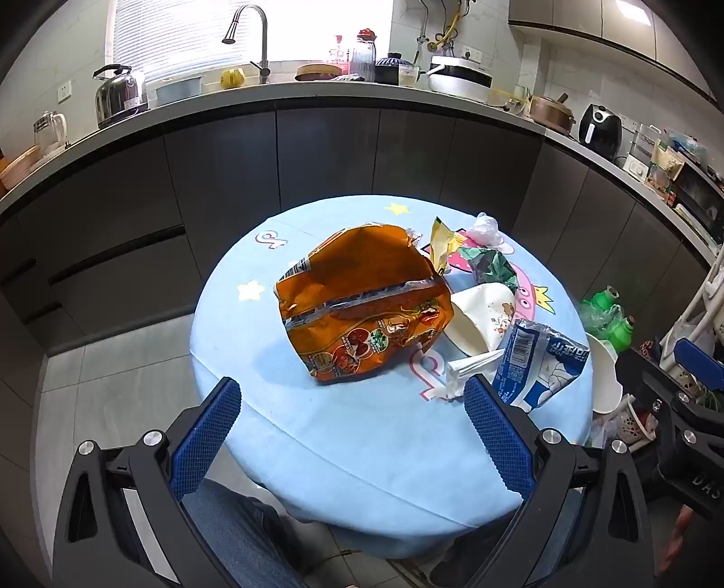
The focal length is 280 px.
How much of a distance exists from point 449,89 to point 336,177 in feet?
2.442

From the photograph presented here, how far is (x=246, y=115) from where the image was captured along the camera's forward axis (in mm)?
608

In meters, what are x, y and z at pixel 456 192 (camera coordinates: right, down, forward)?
(0.457, -0.503, 1.126)

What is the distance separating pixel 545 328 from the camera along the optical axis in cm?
17.6

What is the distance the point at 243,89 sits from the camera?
21.41 inches

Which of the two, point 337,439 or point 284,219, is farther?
point 284,219

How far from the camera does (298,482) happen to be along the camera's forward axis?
18.6cm

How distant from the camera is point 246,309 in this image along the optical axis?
1.021 feet

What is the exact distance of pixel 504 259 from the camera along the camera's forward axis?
1.110ft

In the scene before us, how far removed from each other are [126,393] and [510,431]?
1166mm

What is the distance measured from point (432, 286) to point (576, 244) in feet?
4.626

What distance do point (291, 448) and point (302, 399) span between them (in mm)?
48

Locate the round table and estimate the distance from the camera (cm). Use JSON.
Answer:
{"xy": [362, 457], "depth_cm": 20.6}

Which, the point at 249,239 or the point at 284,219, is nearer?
the point at 249,239

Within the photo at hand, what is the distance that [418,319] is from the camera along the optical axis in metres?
0.258

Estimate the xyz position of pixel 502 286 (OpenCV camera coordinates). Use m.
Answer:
(0.171, -0.020, 0.292)

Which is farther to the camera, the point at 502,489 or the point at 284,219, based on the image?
the point at 284,219

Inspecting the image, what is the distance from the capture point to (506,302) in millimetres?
283

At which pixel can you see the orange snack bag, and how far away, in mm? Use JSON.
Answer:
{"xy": [362, 303], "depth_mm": 251}
